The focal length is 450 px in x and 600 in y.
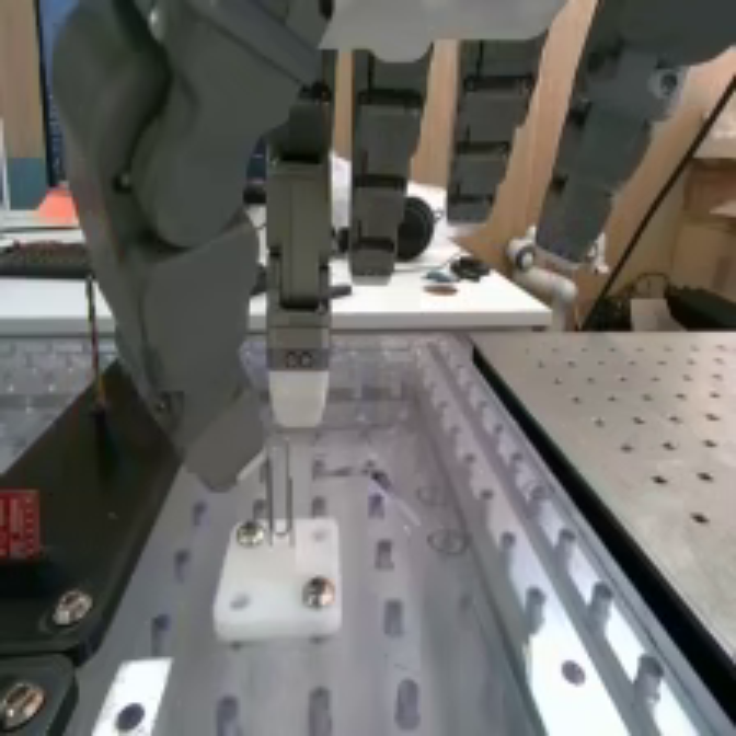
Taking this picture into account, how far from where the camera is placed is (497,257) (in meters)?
2.63

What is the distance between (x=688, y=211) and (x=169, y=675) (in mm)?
3504

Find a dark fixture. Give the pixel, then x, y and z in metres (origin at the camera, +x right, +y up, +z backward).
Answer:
(123, 501), at (-0.100, -0.041, -0.179)

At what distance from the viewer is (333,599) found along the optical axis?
0.466ft

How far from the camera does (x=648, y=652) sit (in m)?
0.14

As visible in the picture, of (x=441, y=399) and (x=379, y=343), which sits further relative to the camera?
(x=379, y=343)

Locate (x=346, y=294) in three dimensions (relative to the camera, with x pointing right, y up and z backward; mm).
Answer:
(-42, 88, -724)

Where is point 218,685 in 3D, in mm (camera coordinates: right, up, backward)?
(-43, -68, -126)

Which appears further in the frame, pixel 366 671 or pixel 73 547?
pixel 73 547

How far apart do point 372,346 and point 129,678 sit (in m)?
0.24

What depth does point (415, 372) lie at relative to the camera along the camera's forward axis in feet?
1.02

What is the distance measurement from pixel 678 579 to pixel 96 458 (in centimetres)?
24.0

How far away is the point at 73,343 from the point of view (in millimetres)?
335

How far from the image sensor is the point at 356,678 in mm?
130

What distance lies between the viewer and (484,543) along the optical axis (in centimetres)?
17.7

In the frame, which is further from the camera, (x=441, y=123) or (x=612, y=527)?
(x=441, y=123)

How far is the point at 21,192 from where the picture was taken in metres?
2.10

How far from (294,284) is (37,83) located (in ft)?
9.37
